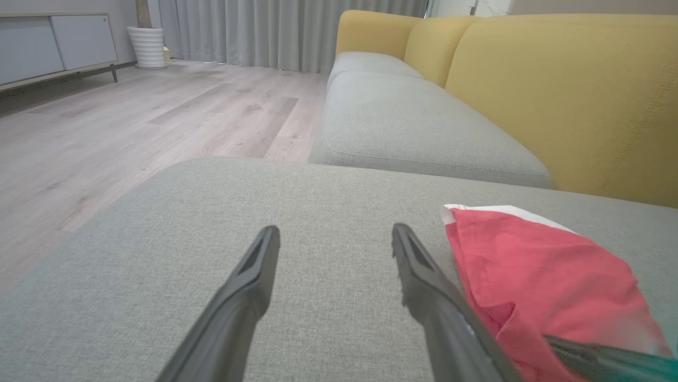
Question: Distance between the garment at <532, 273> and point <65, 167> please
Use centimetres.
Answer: 150.3 centimetres.

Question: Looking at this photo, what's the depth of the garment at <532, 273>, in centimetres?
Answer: 20.3 centimetres.

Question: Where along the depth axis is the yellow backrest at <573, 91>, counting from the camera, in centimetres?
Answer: 68.3 centimetres.

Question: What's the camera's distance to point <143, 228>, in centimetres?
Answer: 29.1 centimetres.

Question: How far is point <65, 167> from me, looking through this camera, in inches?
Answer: 42.1 inches.

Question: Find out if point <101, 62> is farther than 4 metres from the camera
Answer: No.

